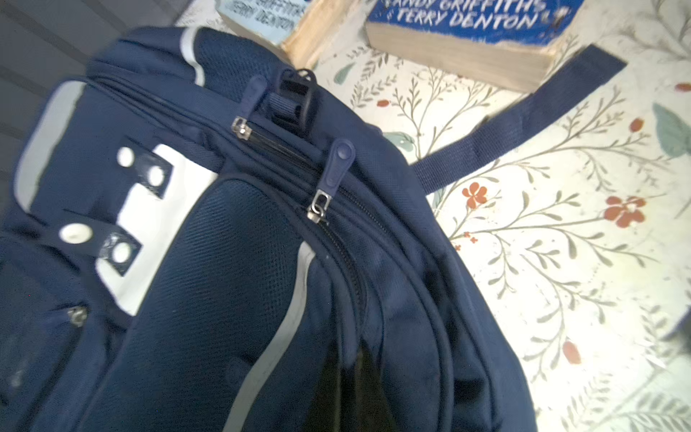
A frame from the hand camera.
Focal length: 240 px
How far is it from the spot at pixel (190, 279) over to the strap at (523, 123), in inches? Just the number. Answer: 8.7
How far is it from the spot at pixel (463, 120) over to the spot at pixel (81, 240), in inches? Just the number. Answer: 11.1
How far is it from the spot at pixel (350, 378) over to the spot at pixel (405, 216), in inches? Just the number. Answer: 2.7
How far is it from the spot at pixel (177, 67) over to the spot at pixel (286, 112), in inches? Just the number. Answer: 4.3
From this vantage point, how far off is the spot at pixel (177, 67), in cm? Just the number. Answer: 18.4
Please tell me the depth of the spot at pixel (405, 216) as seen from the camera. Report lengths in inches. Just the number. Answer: 4.6
